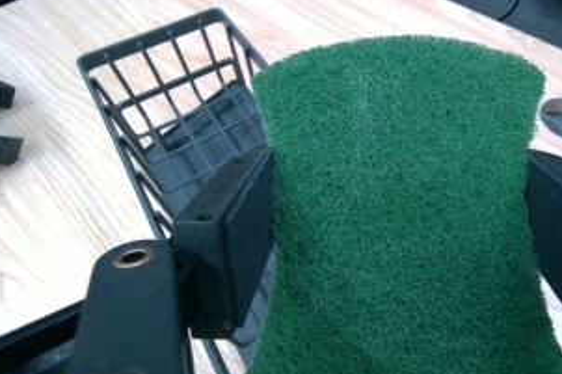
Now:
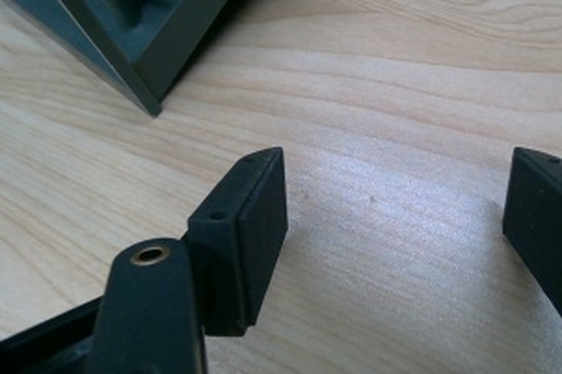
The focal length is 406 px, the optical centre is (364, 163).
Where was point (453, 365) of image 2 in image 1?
out of view
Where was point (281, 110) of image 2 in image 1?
out of view
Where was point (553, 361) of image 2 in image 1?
out of view
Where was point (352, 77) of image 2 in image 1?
out of view
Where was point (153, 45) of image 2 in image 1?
out of view
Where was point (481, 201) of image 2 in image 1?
out of view
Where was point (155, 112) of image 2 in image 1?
out of view
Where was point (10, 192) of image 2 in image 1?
out of view
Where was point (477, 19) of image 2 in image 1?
out of view
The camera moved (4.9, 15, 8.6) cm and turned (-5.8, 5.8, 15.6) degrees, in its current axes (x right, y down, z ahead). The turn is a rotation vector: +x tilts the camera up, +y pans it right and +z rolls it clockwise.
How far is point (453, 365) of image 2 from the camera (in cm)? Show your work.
Match in image 1: out of view, so can't triangulate
Estimated depth ≈ 9.3 cm
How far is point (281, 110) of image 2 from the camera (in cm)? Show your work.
Match in image 1: out of view, so can't triangulate
Estimated depth ≈ 13.1 cm
